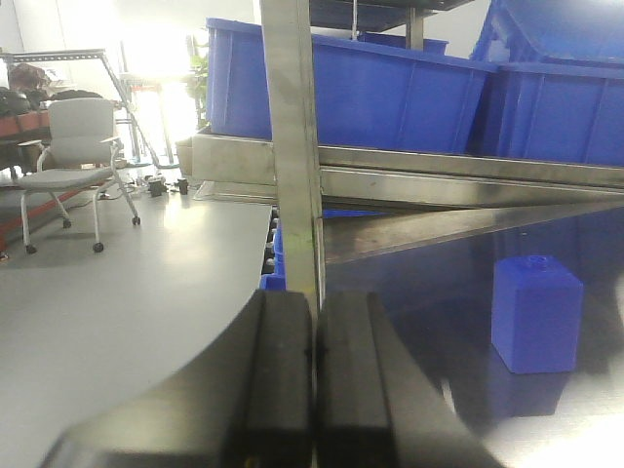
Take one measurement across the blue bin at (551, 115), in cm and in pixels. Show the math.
Physical size: about 14.6 cm
Edges: (548, 160), (555, 64)
Apparent size = sqrt((555 - 548)^2 + (160 - 64)^2) = 96 px
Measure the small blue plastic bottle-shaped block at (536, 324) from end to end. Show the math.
Physical size: about 8.0 cm
Edges: (534, 372), (539, 256)
Apparent size = sqrt((539 - 534)^2 + (372 - 256)^2) = 116 px
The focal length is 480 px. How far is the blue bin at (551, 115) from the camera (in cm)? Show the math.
Distance from the camera = focal length * physical size / apparent size = 480 * 14.6 / 96 = 73.0 cm
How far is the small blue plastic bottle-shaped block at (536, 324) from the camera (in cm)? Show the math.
Distance from the camera = focal length * physical size / apparent size = 480 * 8.0 / 116 = 33.1 cm
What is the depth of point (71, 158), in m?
2.999
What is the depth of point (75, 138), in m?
3.004
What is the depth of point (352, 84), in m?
0.773
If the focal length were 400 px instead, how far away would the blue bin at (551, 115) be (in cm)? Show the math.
Distance from the camera = focal length * physical size / apparent size = 400 * 14.6 / 96 = 60.8 cm
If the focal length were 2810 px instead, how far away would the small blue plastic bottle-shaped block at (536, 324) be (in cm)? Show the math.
Distance from the camera = focal length * physical size / apparent size = 2810 * 8.0 / 116 = 193.8 cm
